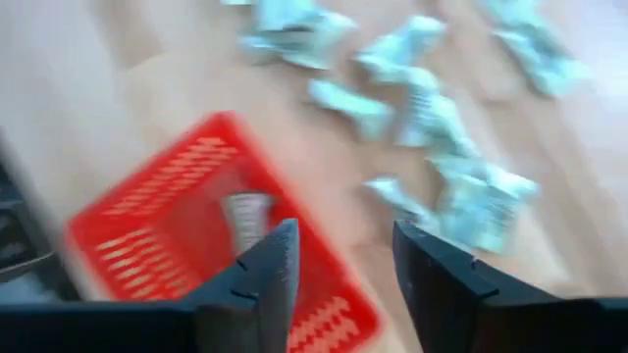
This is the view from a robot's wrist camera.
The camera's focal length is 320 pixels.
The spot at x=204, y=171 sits 21 cm from the camera.
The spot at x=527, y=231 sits 23 cm from the camera.
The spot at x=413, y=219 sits 22 cm from the camera.
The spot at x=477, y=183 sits 23 cm from the camera.
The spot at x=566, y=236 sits 23 cm from the camera.
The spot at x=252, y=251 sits 8 cm from the camera.
